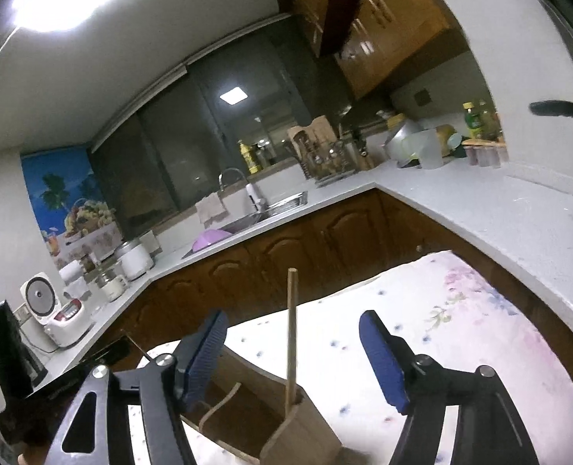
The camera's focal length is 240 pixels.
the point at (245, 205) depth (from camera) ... 1.72 m
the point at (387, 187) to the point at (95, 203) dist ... 2.38 m
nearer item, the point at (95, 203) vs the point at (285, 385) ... The point at (285, 385)
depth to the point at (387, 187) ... 0.87 m
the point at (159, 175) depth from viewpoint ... 1.88 m
